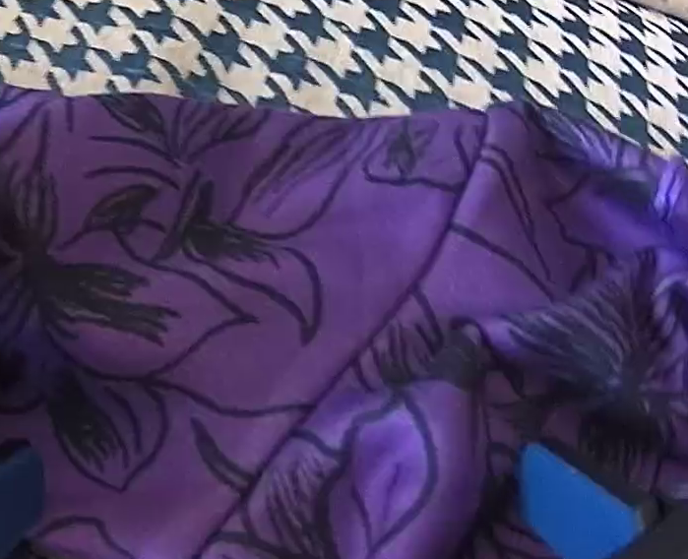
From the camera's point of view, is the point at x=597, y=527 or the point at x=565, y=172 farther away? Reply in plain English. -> I'd go with the point at x=565, y=172.
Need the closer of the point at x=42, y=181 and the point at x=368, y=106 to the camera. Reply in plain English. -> The point at x=42, y=181 sits closer.
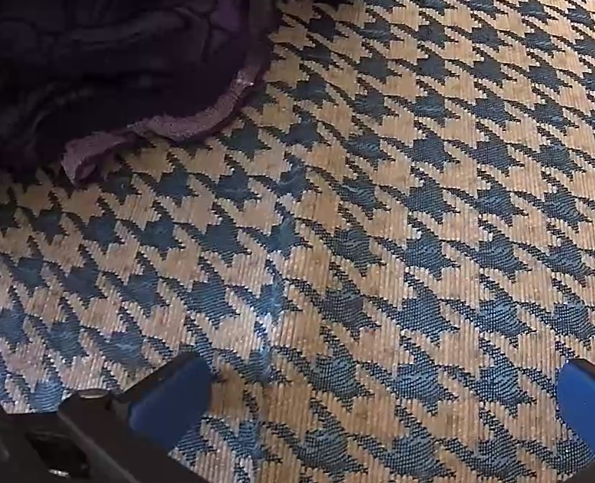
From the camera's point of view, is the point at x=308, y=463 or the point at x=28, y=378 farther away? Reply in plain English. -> I'd go with the point at x=28, y=378.
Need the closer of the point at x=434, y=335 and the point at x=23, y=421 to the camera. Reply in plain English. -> The point at x=23, y=421 sits closer.
